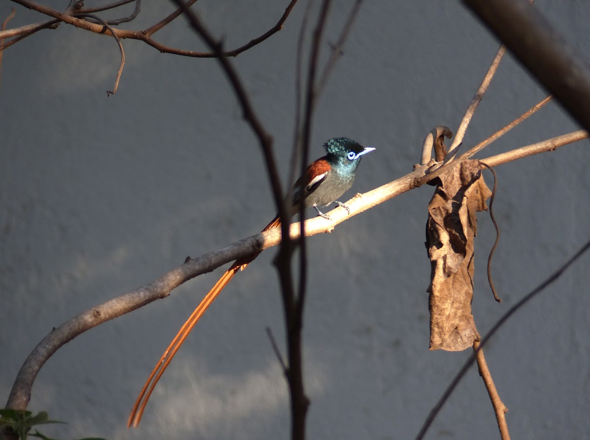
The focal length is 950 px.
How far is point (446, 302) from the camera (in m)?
0.675
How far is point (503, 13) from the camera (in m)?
0.376
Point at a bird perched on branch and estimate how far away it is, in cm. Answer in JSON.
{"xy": [315, 196], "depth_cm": 90.1}
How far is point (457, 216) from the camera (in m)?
0.692
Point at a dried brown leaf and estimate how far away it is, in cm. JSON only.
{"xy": [454, 254], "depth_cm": 68.4}
